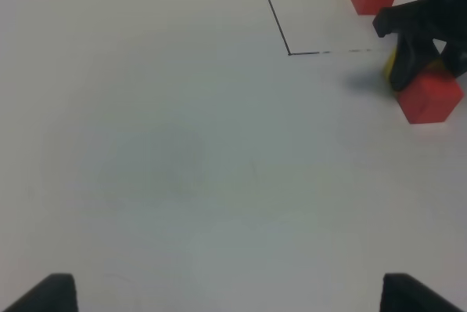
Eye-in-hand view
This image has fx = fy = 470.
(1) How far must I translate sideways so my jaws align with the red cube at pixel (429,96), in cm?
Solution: That's 19.8 cm right.
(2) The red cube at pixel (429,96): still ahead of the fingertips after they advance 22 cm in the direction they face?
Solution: yes
